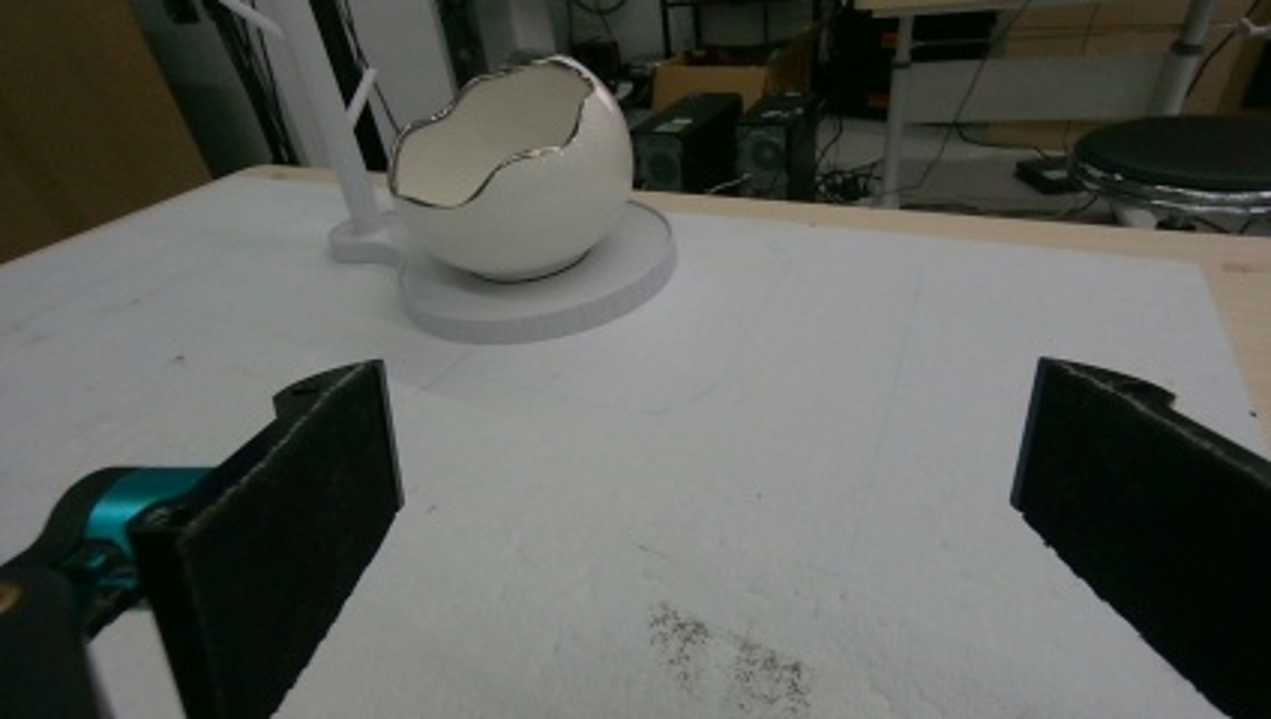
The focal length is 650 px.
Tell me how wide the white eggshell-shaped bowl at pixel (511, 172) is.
Looks like 0.123 m.
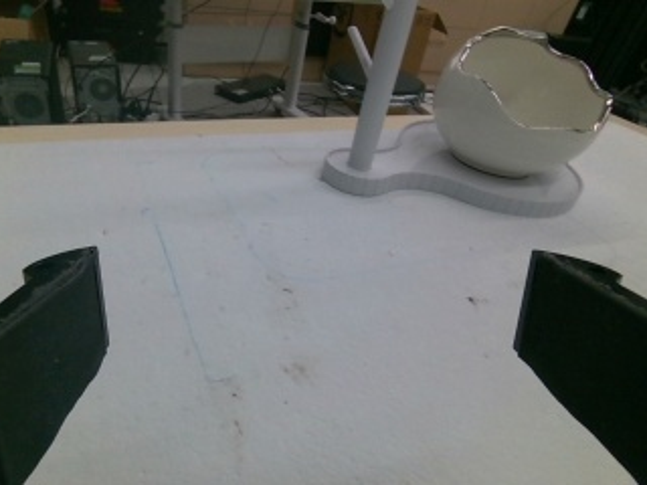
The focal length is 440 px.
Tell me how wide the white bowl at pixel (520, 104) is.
Looks like 0.122 m.
